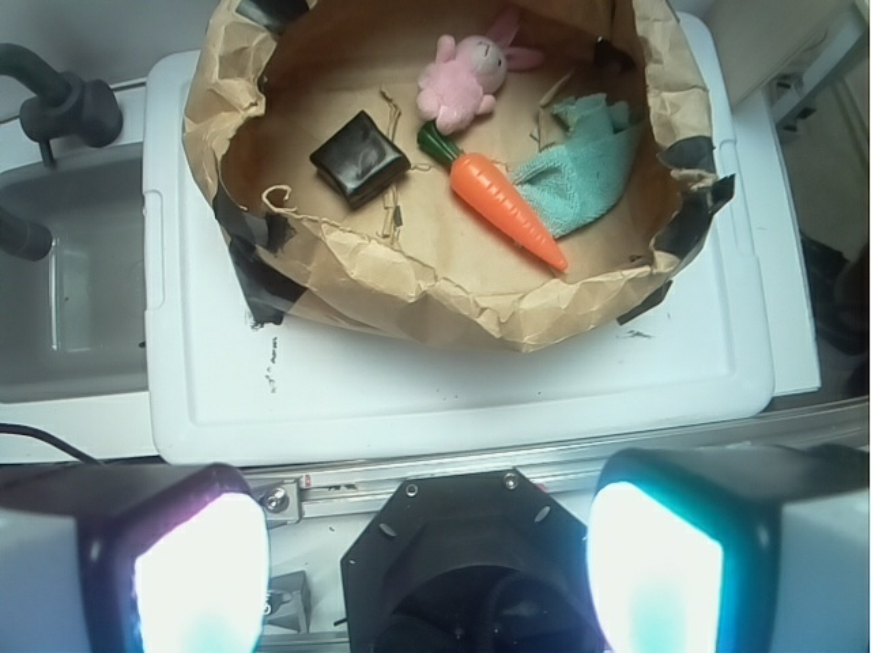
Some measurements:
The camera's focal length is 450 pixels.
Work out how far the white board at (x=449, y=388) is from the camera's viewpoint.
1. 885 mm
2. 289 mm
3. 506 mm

2.

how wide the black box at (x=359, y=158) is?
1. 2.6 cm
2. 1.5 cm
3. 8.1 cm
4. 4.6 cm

4.

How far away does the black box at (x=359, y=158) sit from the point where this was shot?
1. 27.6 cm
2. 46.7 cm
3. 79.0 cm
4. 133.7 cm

1.

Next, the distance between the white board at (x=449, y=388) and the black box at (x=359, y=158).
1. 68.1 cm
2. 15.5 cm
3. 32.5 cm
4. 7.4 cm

2.

